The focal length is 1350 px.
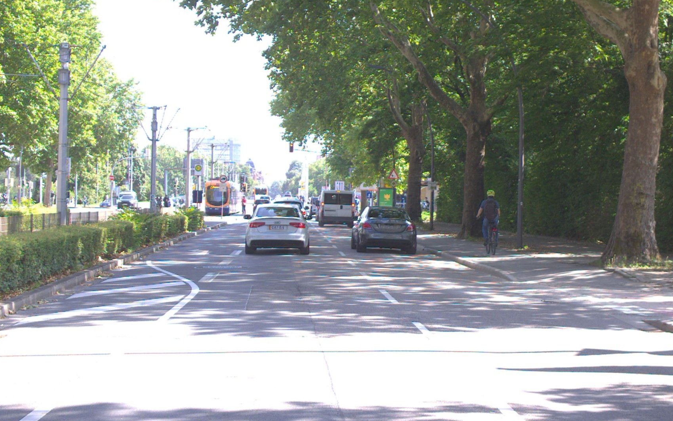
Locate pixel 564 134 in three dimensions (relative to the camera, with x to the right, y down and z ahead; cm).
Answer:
(839, -275, 4997)

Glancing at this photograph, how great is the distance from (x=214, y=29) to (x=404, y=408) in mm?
22018

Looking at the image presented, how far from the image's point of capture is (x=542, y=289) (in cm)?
2456

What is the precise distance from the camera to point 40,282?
71.3 feet

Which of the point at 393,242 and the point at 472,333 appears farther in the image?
the point at 393,242

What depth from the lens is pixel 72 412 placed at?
971 centimetres

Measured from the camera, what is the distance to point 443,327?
16902 mm

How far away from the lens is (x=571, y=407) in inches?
411

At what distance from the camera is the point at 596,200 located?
4751cm

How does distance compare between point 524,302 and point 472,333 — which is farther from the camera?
point 524,302

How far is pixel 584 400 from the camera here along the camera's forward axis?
10934 millimetres

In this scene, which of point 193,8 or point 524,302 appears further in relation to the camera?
point 193,8

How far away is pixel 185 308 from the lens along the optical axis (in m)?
19.2

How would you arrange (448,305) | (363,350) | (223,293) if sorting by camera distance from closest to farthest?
(363,350) < (448,305) < (223,293)

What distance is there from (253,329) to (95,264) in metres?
13.1

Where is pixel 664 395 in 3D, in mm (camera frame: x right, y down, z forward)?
(2748, 1543, 11366)

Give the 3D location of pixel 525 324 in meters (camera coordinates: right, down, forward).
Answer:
(2.46, 1.47, 17.62)

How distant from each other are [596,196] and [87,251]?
2534cm

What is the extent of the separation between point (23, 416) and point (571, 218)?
4417cm

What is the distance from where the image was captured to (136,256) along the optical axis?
34.2m

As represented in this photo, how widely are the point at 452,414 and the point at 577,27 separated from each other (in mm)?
30936

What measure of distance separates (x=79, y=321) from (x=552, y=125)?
1158 inches

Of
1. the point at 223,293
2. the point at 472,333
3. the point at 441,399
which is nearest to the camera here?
the point at 441,399
